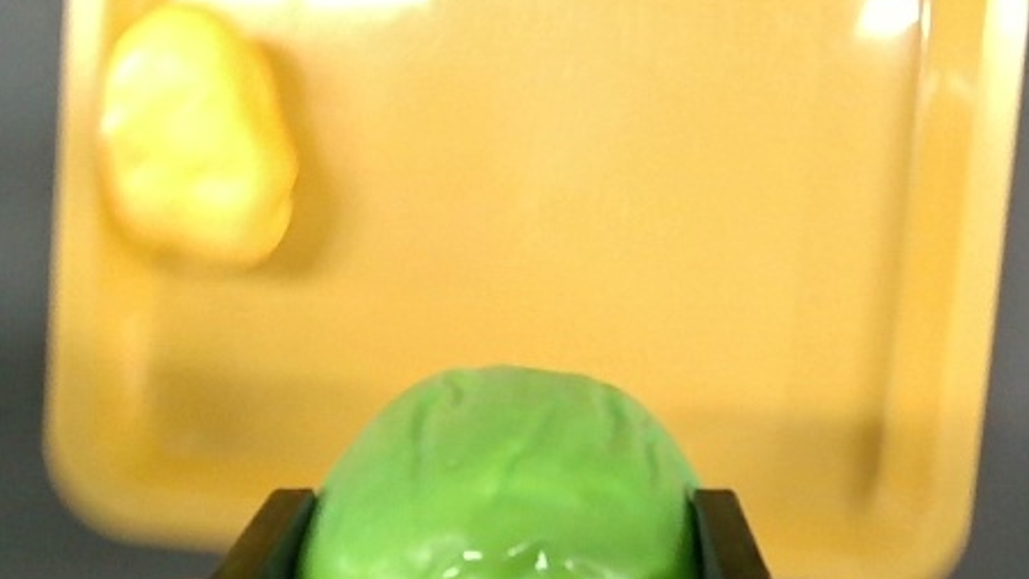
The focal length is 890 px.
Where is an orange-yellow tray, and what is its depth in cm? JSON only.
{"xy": [653, 102], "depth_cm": 33.0}
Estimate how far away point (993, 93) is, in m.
0.301
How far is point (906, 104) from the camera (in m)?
0.328
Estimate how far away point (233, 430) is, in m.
0.341
